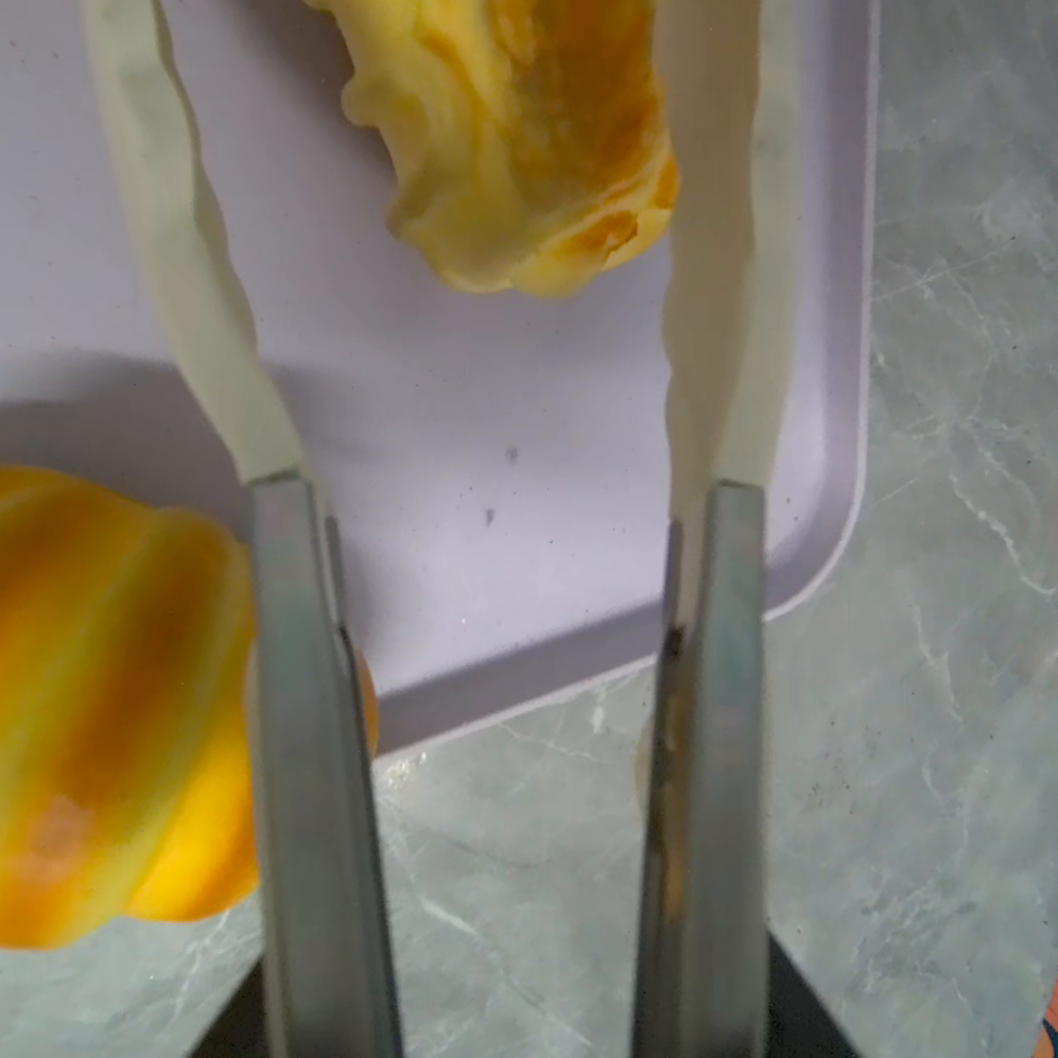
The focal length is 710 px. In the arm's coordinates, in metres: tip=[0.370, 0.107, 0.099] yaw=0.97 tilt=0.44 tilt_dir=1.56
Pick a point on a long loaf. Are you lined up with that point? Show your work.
Long loaf: at (500, 89)
Going straight down, the gripper lands at: (383, 653)
Offset right in the image ~ 0.012 m
Offset up in the image ~ 0.103 m
Image right, in the arm's axes = (cos(yaw), sin(yaw)) = (cos(0.97), sin(0.97)) = (0.565, 0.825)
Image up, in the arm's axes = (-sin(yaw), cos(yaw)) = (-0.825, 0.565)
Move = offset right * image right + offset up * image up = 0.012 * (0.565, 0.825) + 0.103 * (-0.825, 0.565) = (-0.078, 0.068) m
Target = tip + move = (0.370, 0.107) + (-0.078, 0.068) = (0.292, 0.175) m
Length of the move = sqrt((-0.078)**2 + 0.068**2) = 0.103 m
Lined up (within 0.02 m)? 0.103 >= 0.02, so no
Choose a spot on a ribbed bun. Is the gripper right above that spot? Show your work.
Ribbed bun: at (36, 705)
Going straight down, the gripper lands at: (383, 653)
Offset right in the image ~ -0.057 m
Offset up in the image ~ 0.024 m, ignoring height (the point only appears below the landing spot because of the viewpoint)
Image right, in the arm's axes = (cos(yaw), sin(yaw)) = (cos(0.97), sin(0.97)) = (0.565, 0.825)
Image up, in the arm's axes = (-sin(yaw), cos(yaw)) = (-0.825, 0.565)
Move = offset right * image right + offset up * image up = -0.057 * (0.565, 0.825) + 0.024 * (-0.825, 0.565) = (-0.052, -0.033) m
Target = tip + move = (0.370, 0.107) + (-0.052, -0.033) = (0.318, 0.074) m
Length of the move = sqrt((-0.052)**2 + (-0.033)**2) = 0.062 m
Lined up (within 0.02 m)? 0.062 >= 0.02, so no
